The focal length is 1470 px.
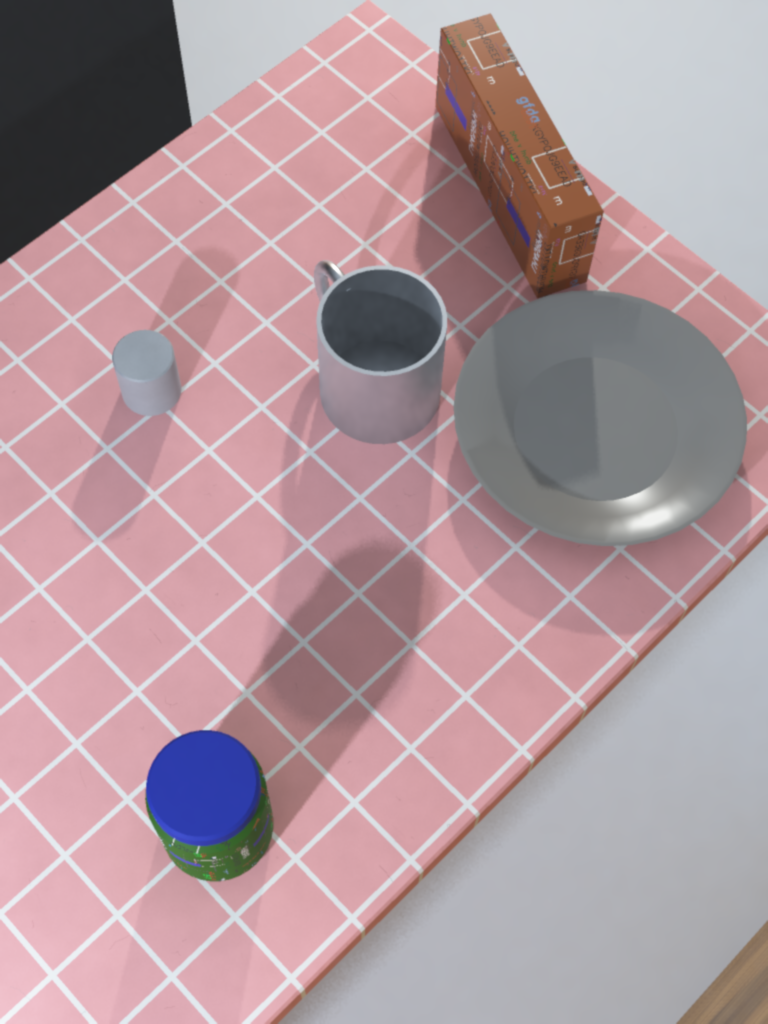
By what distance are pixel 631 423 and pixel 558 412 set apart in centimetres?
5.1

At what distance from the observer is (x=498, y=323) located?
3.378 feet

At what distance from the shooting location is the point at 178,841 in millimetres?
812

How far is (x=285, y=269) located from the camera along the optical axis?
1077 mm

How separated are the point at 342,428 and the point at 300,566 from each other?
10.5cm

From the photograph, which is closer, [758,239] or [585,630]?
[585,630]

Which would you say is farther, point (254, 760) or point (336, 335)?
point (336, 335)

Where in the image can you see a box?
[516, 156]

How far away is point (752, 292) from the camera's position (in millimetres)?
1862

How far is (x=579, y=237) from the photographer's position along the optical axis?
1.017 m

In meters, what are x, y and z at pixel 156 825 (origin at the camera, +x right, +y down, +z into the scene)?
(-0.126, 0.174, 0.817)

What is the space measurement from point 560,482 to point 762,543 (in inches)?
30.75

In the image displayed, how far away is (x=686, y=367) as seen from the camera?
3.376 feet

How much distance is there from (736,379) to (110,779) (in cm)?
49.5

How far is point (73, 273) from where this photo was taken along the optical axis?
1072mm

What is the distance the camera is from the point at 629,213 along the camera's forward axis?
110.3cm

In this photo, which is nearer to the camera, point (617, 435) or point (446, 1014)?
point (617, 435)

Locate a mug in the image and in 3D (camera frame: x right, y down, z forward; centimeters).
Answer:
[379,339], at (-0.3, -12.2, 104.5)

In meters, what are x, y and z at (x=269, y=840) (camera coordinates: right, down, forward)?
(-0.069, 0.197, 0.883)
